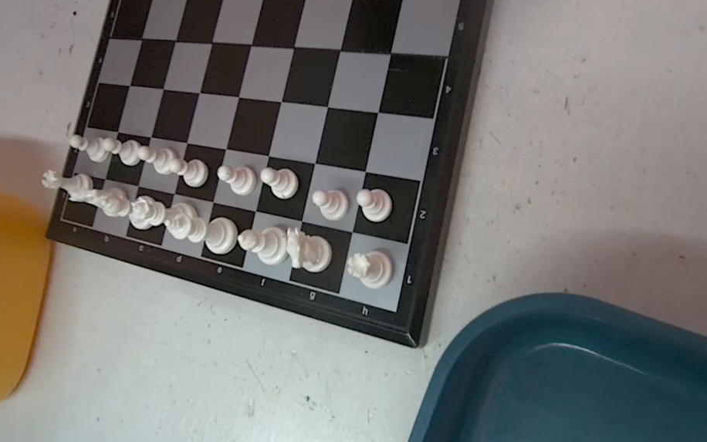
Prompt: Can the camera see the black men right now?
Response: no

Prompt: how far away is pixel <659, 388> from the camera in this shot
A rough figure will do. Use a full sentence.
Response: Looking through the camera, pixel <659, 388> is about 23 cm away.

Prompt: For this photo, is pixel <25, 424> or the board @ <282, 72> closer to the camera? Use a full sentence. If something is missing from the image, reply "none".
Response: Weighing pixel <25, 424> against the board @ <282, 72> for camera distance, the nearer is the board @ <282, 72>.

